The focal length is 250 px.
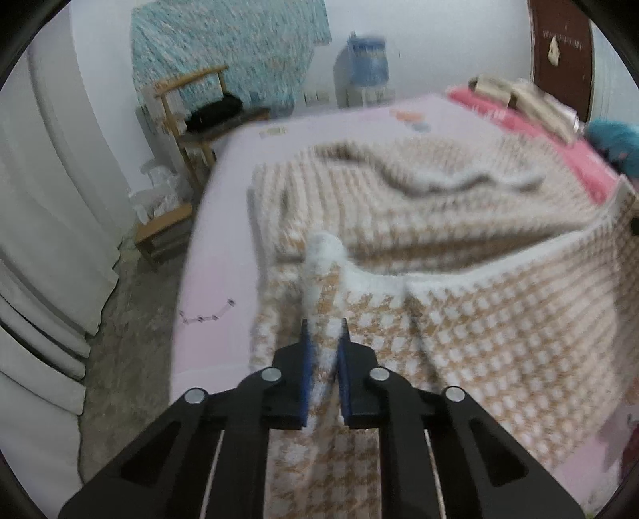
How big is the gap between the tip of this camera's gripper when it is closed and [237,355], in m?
0.072

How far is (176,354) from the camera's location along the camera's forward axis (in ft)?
0.563

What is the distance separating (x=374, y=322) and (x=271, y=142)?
394 mm

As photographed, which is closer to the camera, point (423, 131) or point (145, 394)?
point (423, 131)

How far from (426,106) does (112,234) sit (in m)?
1.648

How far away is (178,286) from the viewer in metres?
0.886

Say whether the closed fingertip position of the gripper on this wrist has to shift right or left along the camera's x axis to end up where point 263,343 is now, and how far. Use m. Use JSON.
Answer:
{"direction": "left", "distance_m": 0.035}

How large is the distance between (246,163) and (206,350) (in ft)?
1.010

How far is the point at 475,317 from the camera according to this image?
0.428 ft

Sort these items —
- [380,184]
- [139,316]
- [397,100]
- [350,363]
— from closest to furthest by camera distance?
[350,363] → [380,184] → [139,316] → [397,100]

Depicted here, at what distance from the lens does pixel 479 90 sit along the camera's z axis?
43.8 centimetres

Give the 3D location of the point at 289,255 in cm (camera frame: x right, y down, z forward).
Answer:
(-2.0, -0.9, 16.7)

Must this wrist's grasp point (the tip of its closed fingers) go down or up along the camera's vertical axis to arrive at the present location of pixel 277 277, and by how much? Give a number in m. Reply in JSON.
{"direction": "up", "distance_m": 0.029}

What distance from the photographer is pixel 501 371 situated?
10.8 cm

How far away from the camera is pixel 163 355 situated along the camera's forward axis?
0.693 meters

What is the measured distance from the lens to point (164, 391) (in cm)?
60.9

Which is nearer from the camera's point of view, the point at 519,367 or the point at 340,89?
the point at 519,367

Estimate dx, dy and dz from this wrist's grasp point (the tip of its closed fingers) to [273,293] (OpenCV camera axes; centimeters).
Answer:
(-3.0, -1.8, 3.1)

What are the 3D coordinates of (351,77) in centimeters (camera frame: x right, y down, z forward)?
(22.7, -133.4, 132.0)

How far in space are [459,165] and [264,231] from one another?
20.4cm

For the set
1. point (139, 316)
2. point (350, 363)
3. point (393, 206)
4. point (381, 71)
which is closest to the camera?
point (350, 363)

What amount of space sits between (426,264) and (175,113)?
165.9 centimetres

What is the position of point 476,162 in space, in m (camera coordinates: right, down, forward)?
(0.165, -0.112, 0.202)

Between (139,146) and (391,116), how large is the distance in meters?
1.546

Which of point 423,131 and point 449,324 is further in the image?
point 423,131

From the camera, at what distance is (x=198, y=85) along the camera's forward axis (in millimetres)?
1147

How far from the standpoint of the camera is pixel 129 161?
3.358 feet
